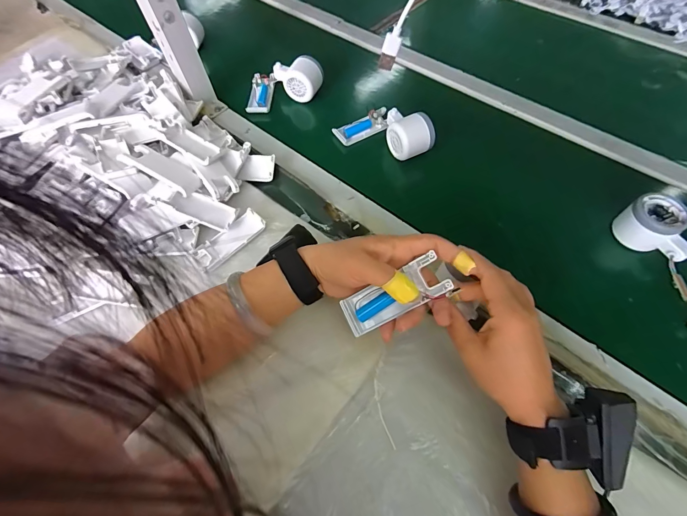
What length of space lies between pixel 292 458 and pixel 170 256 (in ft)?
0.949

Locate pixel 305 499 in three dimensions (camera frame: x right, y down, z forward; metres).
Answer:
(-0.036, 0.227, 0.316)

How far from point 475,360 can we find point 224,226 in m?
0.347

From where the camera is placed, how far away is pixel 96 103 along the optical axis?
0.544 m

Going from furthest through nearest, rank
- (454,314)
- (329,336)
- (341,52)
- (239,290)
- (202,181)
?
1. (341,52)
2. (202,181)
3. (329,336)
4. (239,290)
5. (454,314)

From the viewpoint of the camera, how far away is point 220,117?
591mm

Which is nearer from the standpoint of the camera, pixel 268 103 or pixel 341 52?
pixel 268 103

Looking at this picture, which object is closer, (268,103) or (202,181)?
(202,181)

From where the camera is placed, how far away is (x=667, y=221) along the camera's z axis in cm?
40.4

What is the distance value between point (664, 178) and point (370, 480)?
0.576m

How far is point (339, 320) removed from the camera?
389 mm

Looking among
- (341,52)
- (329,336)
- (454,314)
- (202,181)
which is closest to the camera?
(454,314)

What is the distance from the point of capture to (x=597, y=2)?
71.1cm

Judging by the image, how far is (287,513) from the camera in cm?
31.1

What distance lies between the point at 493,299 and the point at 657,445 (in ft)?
0.761

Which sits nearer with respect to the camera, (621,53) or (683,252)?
(683,252)

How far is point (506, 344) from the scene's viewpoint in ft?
0.870

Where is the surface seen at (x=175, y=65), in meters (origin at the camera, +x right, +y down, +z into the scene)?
(-0.268, -0.307, 0.537)

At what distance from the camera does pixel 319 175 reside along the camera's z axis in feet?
1.679

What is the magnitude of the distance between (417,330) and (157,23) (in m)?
0.553

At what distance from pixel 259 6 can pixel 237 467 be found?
37.79 inches

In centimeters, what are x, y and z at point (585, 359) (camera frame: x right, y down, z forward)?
(26.4, 11.1, 36.7)

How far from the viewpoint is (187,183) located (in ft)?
1.513
